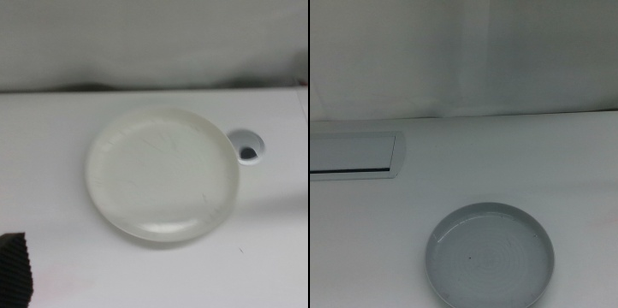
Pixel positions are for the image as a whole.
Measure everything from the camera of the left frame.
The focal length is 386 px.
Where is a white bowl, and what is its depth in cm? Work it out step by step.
Position in the image: (162, 174)
Edge pixels: (85, 175), (239, 175)
Span in pixels = 239 - 85 = 154 px
Physical span ~ 18.3 cm
Distance = focal length * physical span / span in pixels = 386 * 18.3 / 154 = 45.9 cm
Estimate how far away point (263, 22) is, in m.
0.513
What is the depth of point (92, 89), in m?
0.564
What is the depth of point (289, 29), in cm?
53.5
